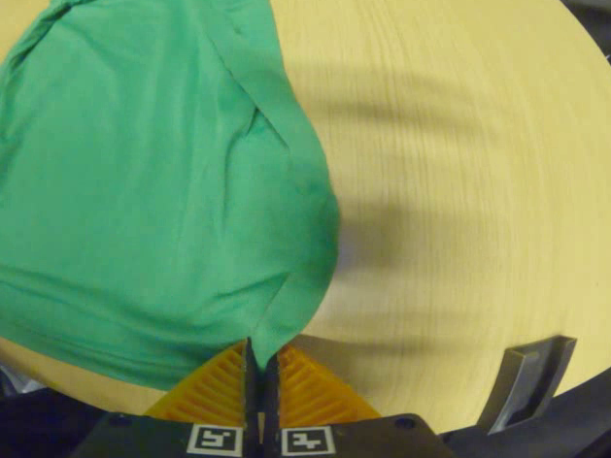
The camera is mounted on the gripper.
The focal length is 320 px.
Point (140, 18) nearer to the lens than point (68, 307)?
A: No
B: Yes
A
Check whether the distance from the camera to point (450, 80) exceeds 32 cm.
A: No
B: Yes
A
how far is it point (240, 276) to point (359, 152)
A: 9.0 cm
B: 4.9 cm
A
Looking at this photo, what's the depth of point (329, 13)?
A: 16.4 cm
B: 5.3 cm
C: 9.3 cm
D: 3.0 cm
A
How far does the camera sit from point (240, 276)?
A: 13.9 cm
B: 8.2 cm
A
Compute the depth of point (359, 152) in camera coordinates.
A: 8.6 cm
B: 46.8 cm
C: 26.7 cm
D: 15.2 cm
D
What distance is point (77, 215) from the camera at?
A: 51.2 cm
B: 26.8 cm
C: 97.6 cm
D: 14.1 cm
D
